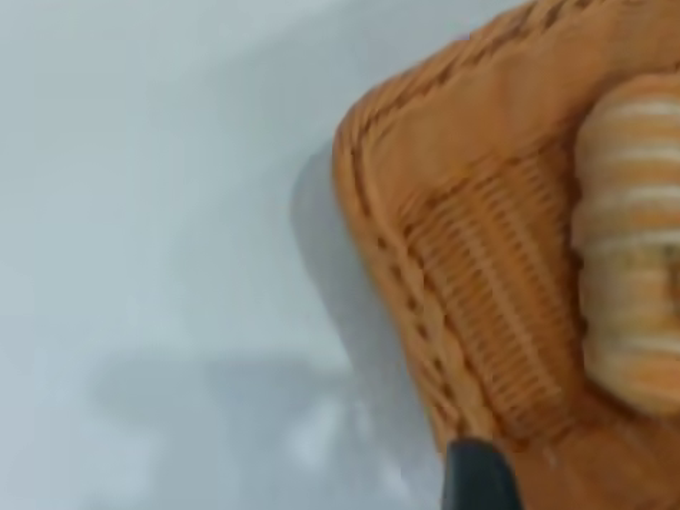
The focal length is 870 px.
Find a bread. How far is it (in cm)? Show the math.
Pixel: (652, 244)
Opposite edges: (651, 414), (654, 75)
Size in the image = √((654 - 651)² + (414 - 75)²) = 339 px
Physical size ≈ 14.3 cm
Depth = focal length · physical size / size in the image = 870 · 14.3 / 339 = 36.7 cm
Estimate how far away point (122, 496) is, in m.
0.381
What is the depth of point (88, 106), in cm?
39.6
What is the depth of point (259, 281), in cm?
39.7
